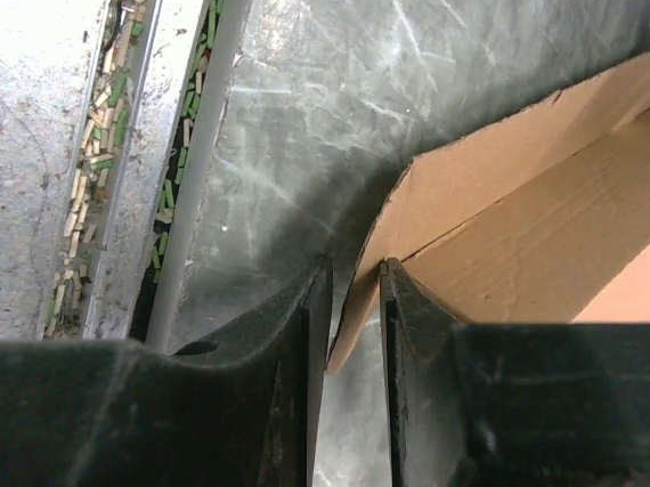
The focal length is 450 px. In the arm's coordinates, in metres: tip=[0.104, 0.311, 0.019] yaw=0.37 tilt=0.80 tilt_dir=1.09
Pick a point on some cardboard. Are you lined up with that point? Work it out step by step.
Cardboard: at (568, 212)
Spot straight below the gripper: (364, 260)
Error right in the picture ≈ 0.090 m
Error up in the picture ≈ 0.002 m
Picture right, in the arm's axes = (cos(yaw), sin(yaw)) = (cos(0.37), sin(0.37)) = (0.932, 0.362)
Picture up, in the arm's axes = (-sin(yaw), cos(yaw)) = (-0.362, 0.932)
Move = error right × picture right + error up × picture up = 0.090 × (0.932, 0.362) + 0.002 × (-0.362, 0.932) = (0.083, 0.034) m
New position = tip + move = (0.104, 0.311) + (0.083, 0.034) = (0.187, 0.345) m
Length of the move = √(0.083² + 0.034²) = 0.090 m
Lined up (within 0.02 m)? 0.090 ≥ 0.02, so no
